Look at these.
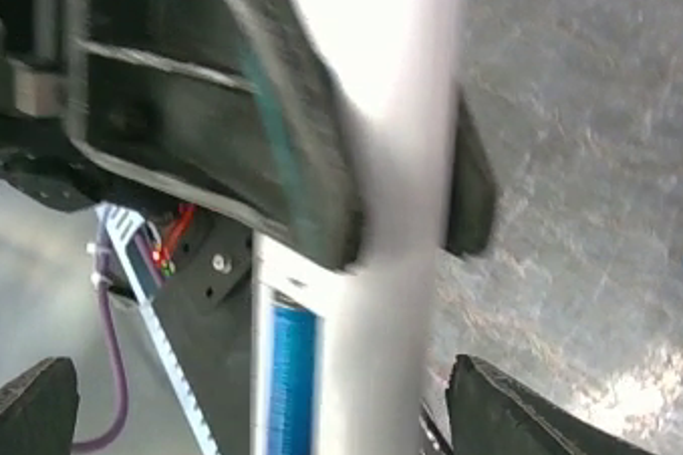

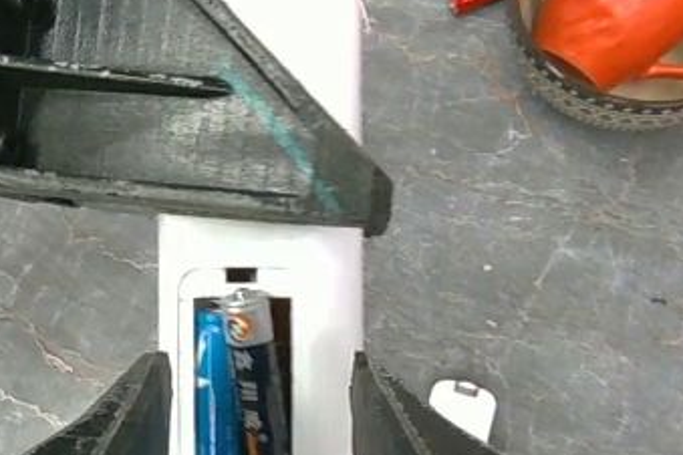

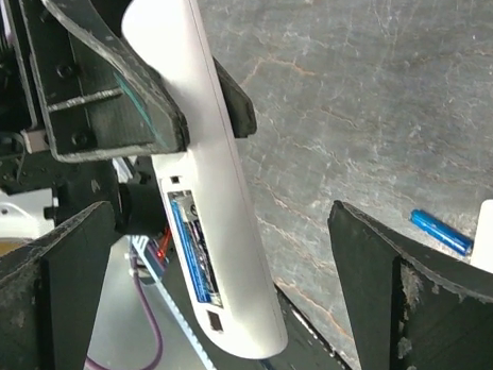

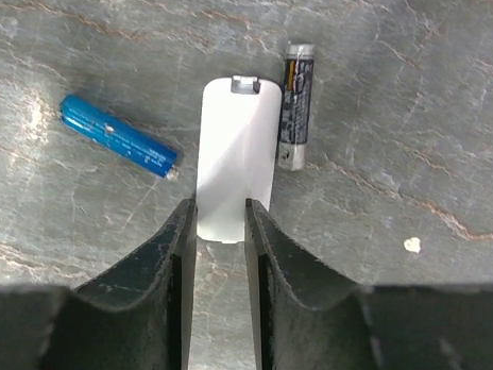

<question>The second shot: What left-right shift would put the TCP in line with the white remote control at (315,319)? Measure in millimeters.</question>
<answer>Right by 12 mm</answer>
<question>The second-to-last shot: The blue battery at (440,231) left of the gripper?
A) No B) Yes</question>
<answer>A</answer>
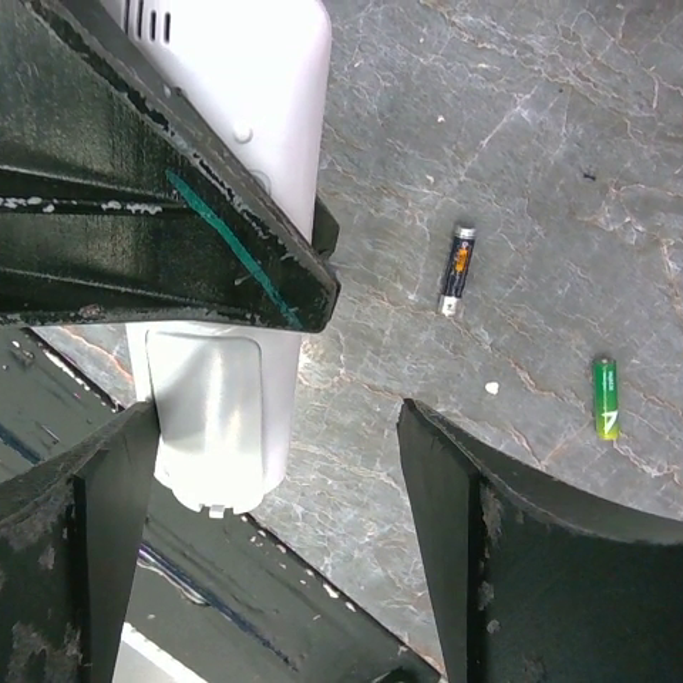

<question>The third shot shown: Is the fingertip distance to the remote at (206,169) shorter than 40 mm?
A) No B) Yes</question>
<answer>B</answer>
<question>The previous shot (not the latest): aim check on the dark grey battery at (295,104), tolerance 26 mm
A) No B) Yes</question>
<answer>A</answer>
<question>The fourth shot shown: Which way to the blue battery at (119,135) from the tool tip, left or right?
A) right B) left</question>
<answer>B</answer>
